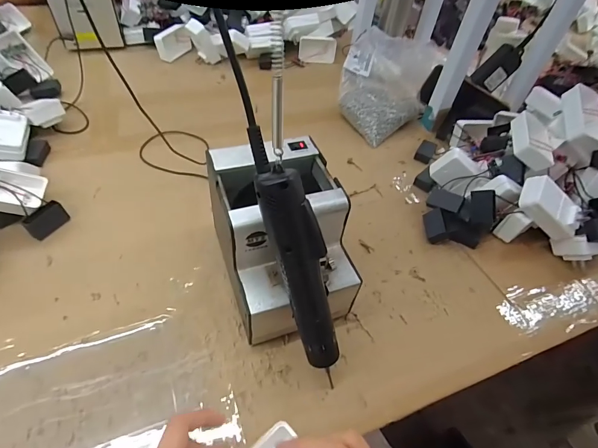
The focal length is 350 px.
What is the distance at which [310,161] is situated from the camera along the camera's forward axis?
1.363 feet

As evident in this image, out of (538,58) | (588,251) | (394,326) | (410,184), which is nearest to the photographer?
(394,326)

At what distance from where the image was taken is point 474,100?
2.143 ft

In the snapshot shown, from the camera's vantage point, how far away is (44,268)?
0.433 meters

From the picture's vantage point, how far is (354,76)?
68.5 cm

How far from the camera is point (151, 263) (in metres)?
0.455

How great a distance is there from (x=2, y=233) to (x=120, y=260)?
0.166 m

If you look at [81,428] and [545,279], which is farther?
[545,279]

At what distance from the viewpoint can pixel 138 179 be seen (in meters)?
0.554

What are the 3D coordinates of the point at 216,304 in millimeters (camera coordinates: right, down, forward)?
(-99, 98, 420)

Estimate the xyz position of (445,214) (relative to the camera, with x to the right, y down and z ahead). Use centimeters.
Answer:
(22.2, -1.4, 52.8)

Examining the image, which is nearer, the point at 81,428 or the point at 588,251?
the point at 81,428

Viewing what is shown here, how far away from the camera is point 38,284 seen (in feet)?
1.366

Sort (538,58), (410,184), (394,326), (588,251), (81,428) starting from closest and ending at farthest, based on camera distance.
(81,428) → (394,326) → (588,251) → (410,184) → (538,58)

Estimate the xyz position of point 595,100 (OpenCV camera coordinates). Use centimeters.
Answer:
(44.4, -18.6, 52.2)

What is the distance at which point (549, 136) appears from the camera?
0.540 m

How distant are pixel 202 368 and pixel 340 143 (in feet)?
1.479

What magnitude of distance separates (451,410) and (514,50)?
111.4 centimetres

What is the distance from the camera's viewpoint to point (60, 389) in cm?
34.5

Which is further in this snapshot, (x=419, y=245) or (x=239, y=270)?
(x=419, y=245)

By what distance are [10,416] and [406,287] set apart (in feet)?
1.453

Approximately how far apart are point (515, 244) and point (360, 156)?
11.25 inches

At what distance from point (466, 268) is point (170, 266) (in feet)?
1.334
